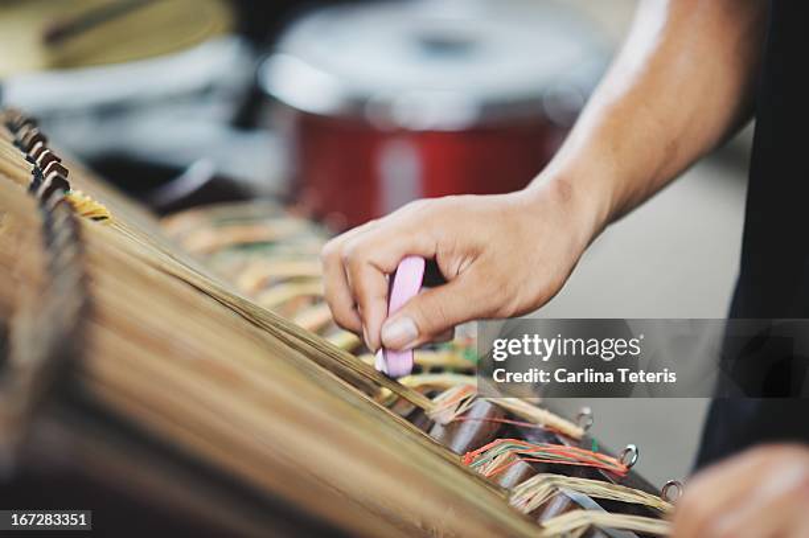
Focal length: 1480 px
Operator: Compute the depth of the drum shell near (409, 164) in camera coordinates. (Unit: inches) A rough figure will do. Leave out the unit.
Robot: 76
